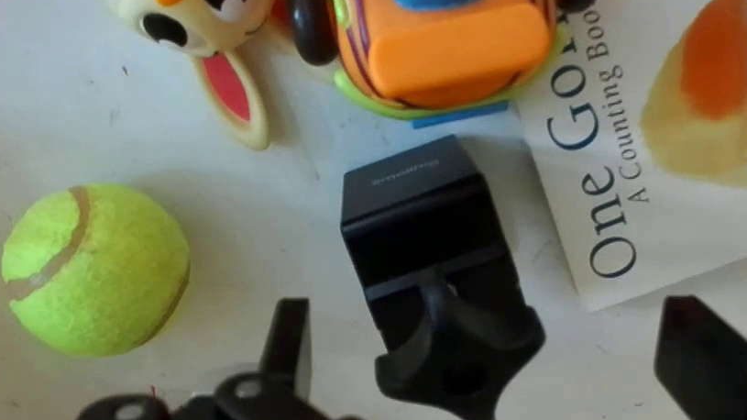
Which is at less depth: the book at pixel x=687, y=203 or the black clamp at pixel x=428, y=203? black clamp
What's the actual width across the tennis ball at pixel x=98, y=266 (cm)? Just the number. 5.8
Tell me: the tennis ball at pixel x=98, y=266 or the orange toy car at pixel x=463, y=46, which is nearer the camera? orange toy car
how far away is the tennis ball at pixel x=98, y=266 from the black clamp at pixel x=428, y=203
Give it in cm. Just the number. 10.6
